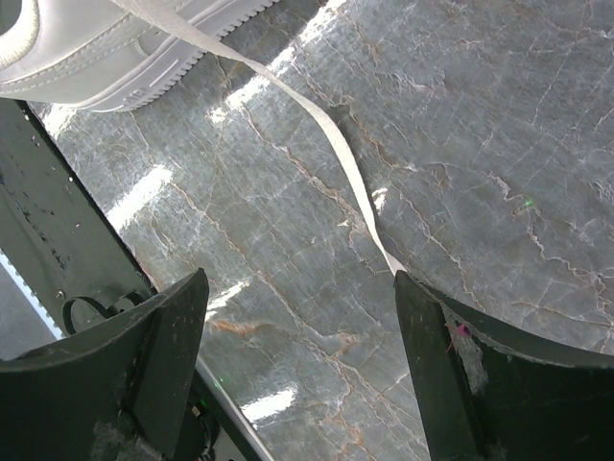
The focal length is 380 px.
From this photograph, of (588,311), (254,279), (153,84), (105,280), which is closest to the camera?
(588,311)

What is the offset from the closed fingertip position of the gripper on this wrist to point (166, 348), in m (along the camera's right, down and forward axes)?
(-0.037, 0.012, -0.044)

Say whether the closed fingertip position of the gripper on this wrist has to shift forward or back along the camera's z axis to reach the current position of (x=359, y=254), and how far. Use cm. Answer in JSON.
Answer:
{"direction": "forward", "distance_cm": 6.2}

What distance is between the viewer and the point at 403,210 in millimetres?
196

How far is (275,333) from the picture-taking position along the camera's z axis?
0.247 metres

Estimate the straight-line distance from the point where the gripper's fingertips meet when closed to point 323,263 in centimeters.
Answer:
7.2

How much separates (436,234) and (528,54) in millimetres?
89

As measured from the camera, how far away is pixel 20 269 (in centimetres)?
31.2

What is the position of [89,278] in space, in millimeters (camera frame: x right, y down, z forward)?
(-167, 36, 288)

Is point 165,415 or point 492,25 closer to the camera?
point 165,415

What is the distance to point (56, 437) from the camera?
0.061 meters

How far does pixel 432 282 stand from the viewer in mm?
202

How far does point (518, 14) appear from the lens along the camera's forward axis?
15.6 cm

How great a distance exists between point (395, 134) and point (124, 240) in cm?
20.2

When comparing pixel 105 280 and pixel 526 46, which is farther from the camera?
pixel 105 280

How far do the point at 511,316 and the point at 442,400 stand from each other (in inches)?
4.57

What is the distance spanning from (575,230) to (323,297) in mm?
132

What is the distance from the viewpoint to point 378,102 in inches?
7.27

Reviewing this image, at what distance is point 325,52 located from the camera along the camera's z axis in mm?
186

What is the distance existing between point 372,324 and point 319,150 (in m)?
0.105

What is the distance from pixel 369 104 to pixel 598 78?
0.310 feet

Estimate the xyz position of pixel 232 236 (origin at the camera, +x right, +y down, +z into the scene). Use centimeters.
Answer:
(-4.6, 0.3, 23.7)

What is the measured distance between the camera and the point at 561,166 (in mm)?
166

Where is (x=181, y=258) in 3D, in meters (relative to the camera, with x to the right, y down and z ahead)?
(-0.084, 0.019, 0.256)

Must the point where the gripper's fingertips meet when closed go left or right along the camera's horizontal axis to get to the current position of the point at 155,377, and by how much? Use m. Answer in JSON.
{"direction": "left", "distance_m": 0.037}

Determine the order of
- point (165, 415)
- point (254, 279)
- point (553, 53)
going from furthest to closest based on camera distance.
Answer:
point (254, 279) > point (553, 53) > point (165, 415)
